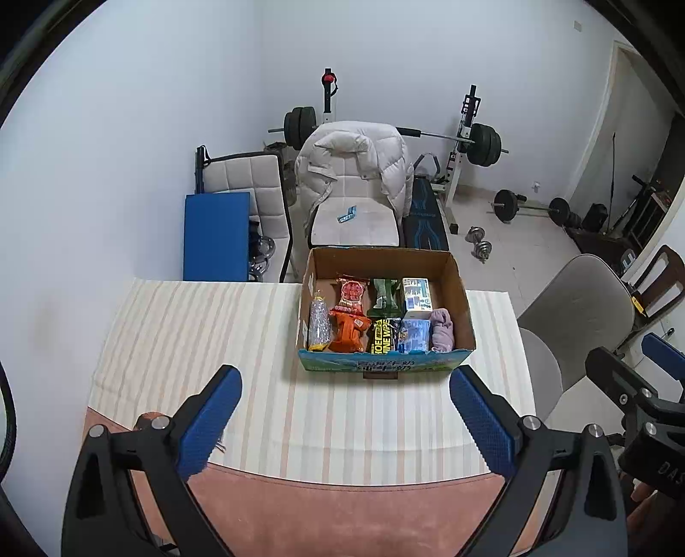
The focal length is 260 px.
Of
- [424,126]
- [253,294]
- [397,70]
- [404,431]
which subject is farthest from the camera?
[424,126]

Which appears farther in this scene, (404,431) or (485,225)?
(485,225)

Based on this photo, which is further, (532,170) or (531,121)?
(532,170)

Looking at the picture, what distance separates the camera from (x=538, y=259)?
5.316 ft

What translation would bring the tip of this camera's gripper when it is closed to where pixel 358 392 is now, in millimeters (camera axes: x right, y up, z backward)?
(25, -164, -351)

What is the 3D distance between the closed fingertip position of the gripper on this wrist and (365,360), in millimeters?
325

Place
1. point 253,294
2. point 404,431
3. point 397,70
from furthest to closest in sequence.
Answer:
point 397,70 > point 253,294 > point 404,431

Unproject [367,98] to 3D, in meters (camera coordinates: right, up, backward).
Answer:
(0.153, 1.321, -1.500)

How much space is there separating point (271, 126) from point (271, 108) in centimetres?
14.5

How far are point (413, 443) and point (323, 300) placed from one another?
338 mm

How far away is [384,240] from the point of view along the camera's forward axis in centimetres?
112.7

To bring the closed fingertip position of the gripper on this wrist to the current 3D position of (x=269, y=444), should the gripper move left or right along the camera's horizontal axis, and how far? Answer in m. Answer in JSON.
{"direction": "left", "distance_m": 0.140}

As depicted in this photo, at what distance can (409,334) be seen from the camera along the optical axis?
0.52 meters

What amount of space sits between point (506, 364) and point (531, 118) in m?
2.06

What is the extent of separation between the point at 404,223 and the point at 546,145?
61.63 inches

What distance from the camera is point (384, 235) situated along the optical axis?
114.5 centimetres

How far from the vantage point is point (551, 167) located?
1.64 metres

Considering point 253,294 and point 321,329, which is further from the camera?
point 253,294

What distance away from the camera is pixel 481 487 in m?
0.34

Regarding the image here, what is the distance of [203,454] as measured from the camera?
69 mm

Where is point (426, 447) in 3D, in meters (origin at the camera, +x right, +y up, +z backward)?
(0.150, -0.296, -0.413)

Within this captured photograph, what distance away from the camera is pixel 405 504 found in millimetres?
335

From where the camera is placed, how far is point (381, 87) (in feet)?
4.67

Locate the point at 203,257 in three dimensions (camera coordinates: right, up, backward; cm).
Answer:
(-54.9, 11.8, -91.0)

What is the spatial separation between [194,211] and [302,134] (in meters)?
0.84

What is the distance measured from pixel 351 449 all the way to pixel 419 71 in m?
2.03

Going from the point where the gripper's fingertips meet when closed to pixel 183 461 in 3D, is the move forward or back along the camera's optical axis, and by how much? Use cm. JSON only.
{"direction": "back", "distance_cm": 7.3}
